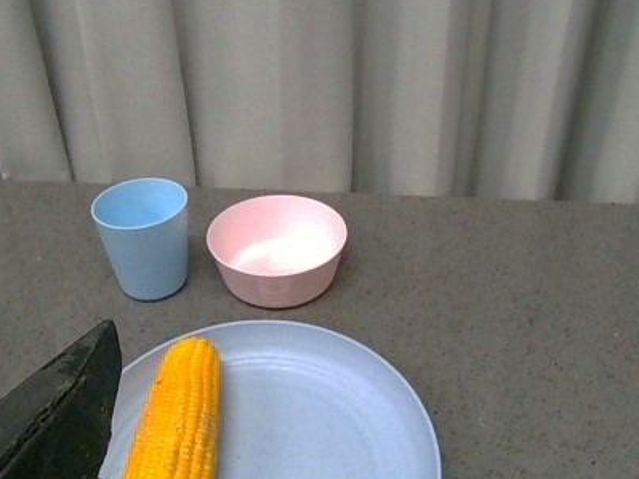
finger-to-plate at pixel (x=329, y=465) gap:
32.6 centimetres
